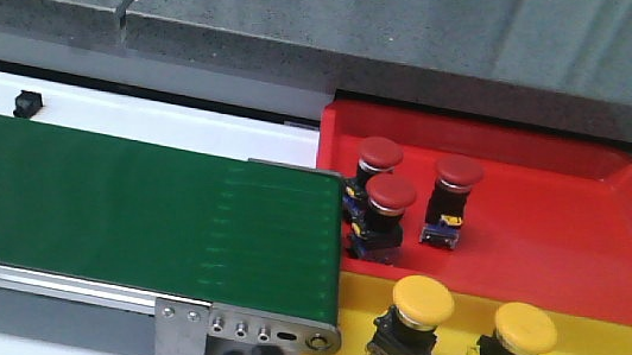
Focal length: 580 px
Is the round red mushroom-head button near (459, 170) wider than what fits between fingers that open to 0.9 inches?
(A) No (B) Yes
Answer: (B) Yes
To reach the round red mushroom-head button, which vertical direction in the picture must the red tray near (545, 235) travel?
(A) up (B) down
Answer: (A) up
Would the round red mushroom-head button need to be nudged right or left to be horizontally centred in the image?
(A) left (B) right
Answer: (A) left
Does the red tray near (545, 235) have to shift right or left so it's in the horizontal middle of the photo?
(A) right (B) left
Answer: (B) left
